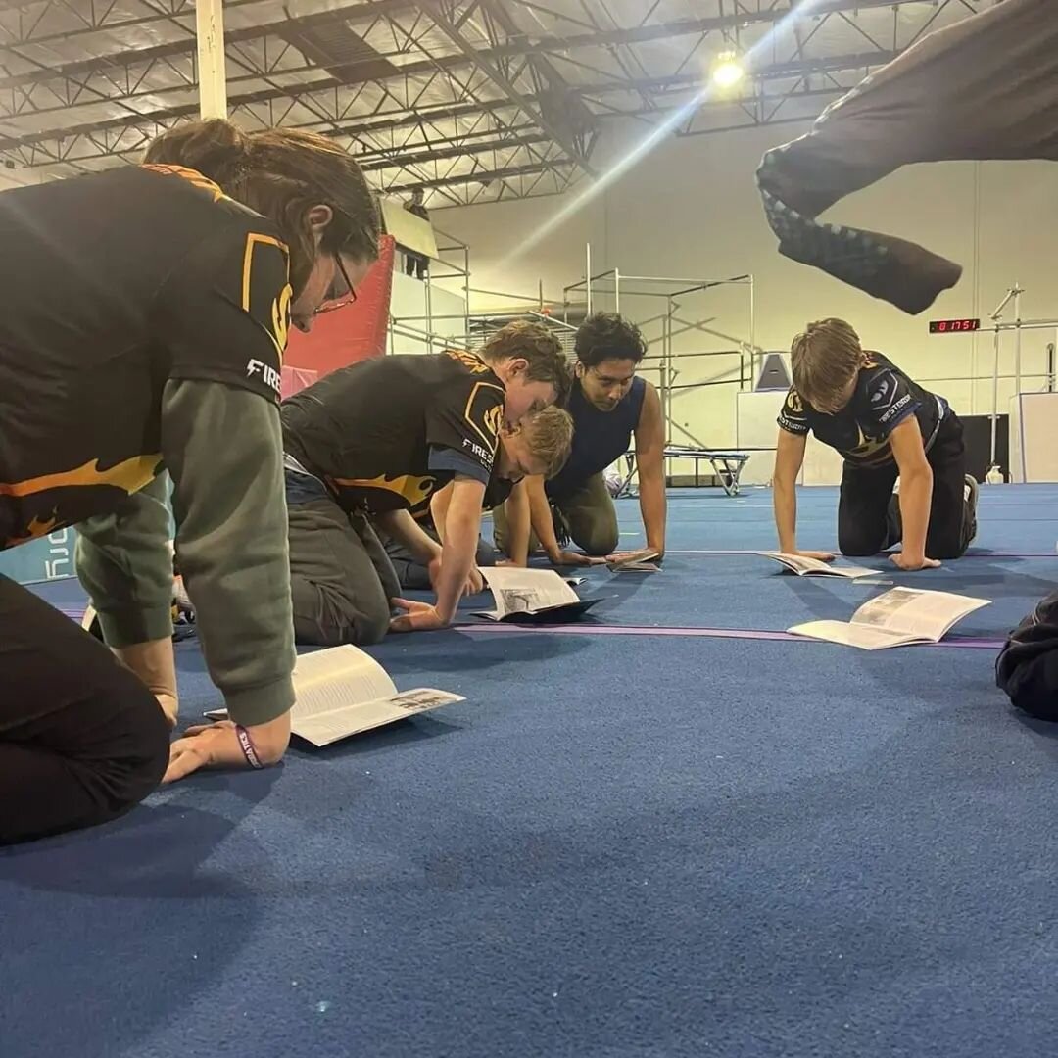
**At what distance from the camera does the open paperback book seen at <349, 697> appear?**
approx. 145.5 cm

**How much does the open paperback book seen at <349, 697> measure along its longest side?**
approx. 27.0 cm

